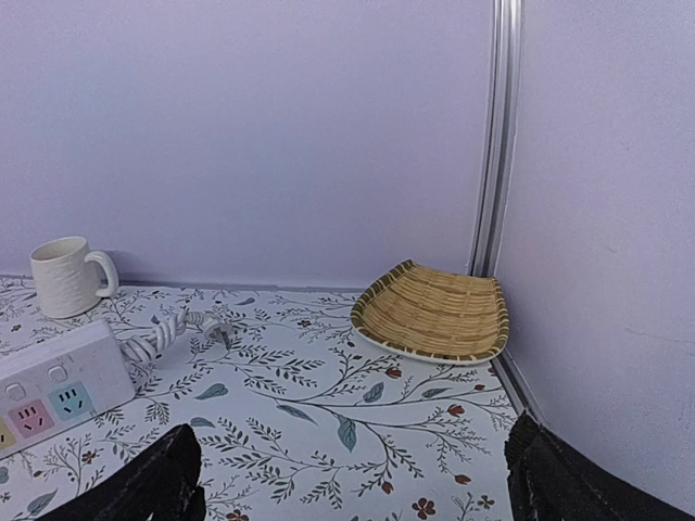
distance from camera to the point at (109, 126): 434 millimetres.
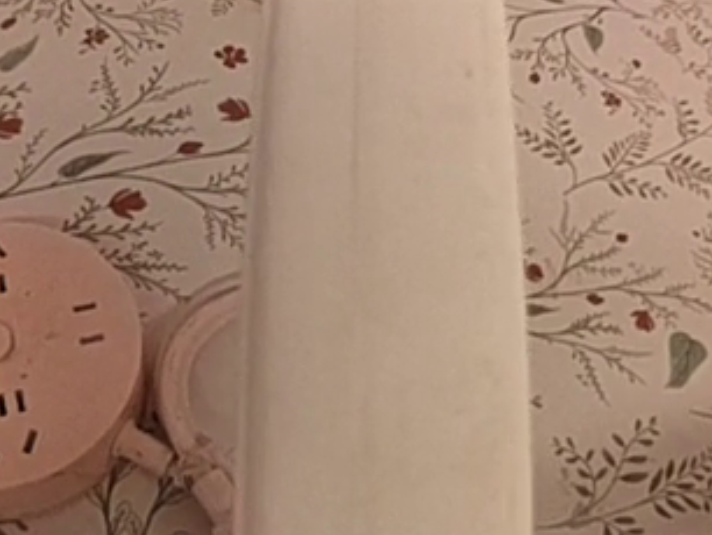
distance from camera to the point at (105, 298): 256 millimetres.
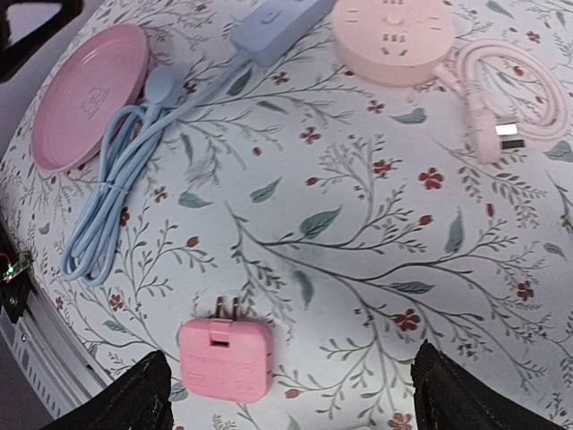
distance from camera to the point at (62, 382): 228 millimetres.
